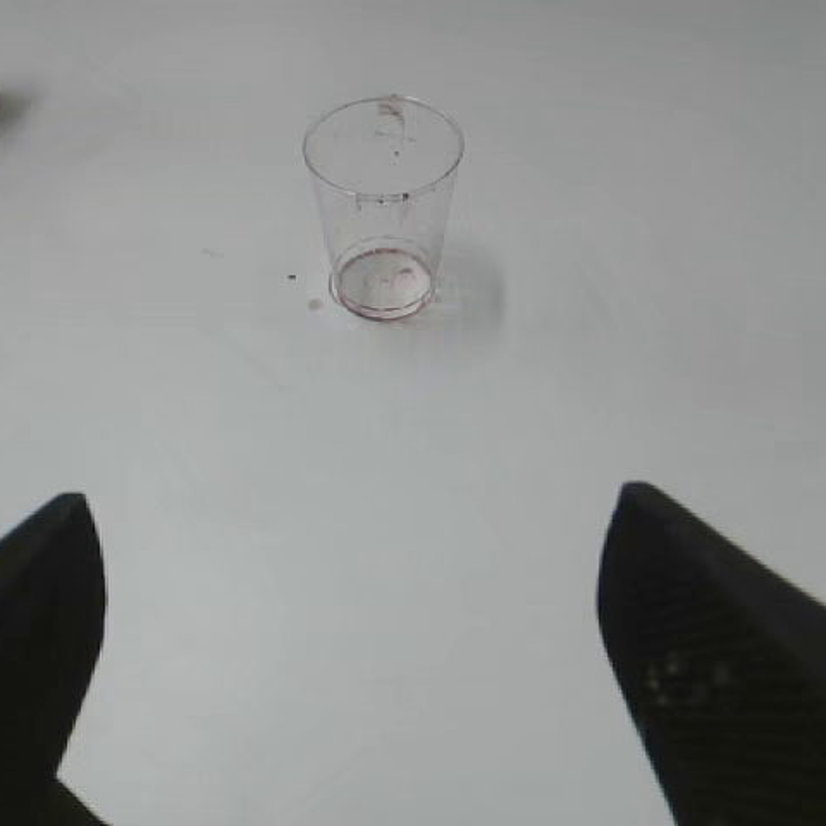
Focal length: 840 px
Q: Left or right of the gripper: the cup at (382, 155)?
A: right
Q: How much reach is still needed along the approach axis to get level with the cup at (382, 155) (centimeters)? Digits only.
A: 33
